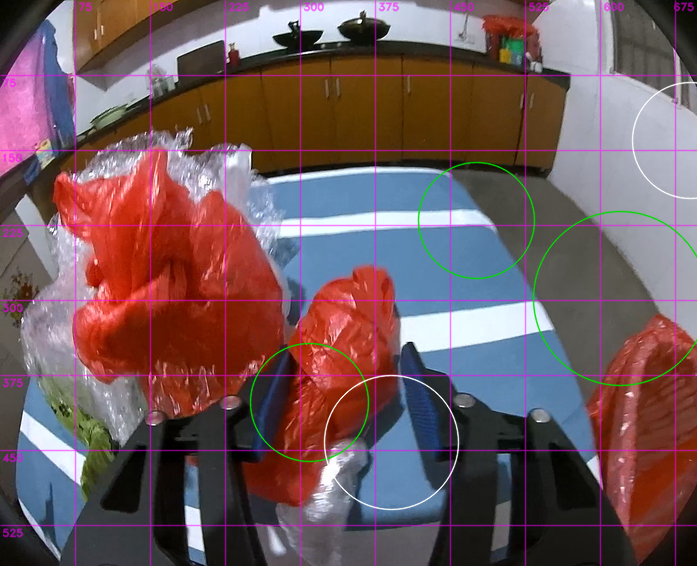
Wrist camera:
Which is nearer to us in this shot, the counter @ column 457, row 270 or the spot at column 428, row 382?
the spot at column 428, row 382

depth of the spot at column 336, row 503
83 millimetres

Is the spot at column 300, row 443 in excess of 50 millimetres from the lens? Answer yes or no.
yes

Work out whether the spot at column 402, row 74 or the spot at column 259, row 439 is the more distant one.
the spot at column 402, row 74

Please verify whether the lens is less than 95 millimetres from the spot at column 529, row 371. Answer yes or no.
no

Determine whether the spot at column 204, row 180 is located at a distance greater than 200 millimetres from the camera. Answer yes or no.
no

